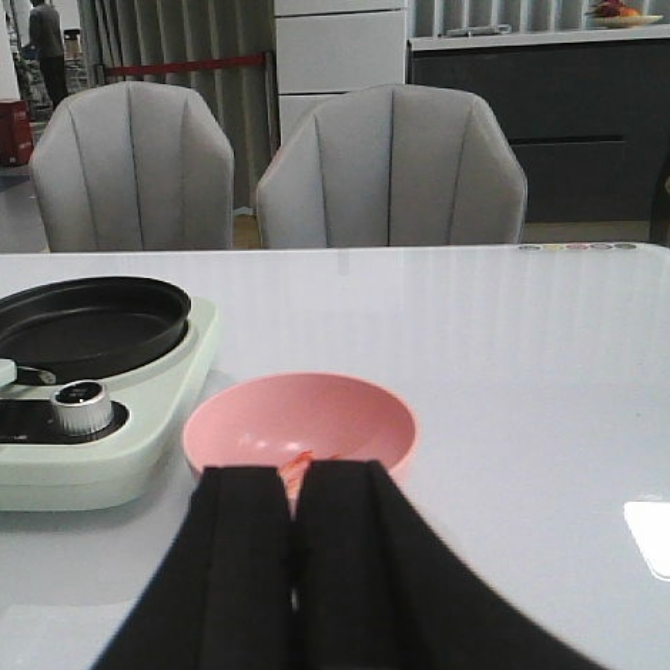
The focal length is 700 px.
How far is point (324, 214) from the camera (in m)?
1.342
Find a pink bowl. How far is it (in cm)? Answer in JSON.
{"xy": [270, 419], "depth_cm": 44.3}
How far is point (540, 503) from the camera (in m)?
0.416
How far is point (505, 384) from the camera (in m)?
0.555
